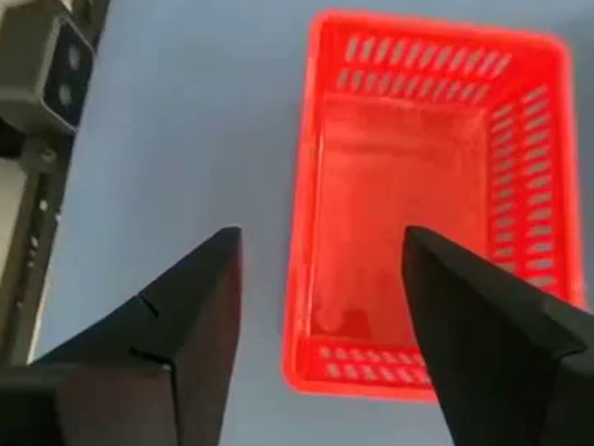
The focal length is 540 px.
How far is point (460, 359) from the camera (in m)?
0.083
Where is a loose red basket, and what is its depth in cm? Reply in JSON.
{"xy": [430, 202], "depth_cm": 26.3}
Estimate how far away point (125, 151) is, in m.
0.262
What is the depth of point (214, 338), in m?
0.077
